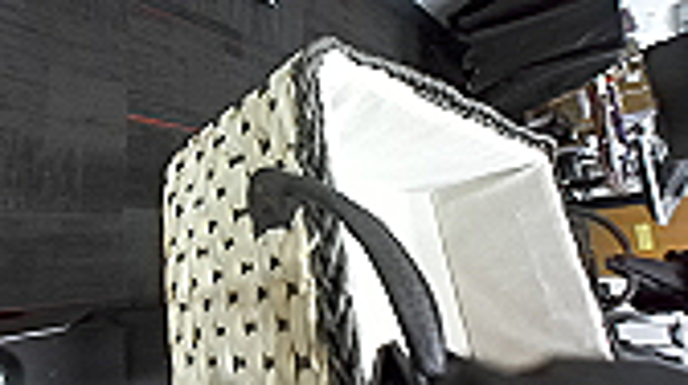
Point (47, 88) is at a depth of 0.801 metres.
Point (83, 63) lies at a distance from point (640, 145) of about 2.591 metres.
From the lens, point (563, 38) is about 1.376 metres away.
Comparing point (640, 145) with point (79, 206), the nearer to the camera is point (79, 206).
In camera coordinates, point (571, 51) has a depth of 1.367 metres.
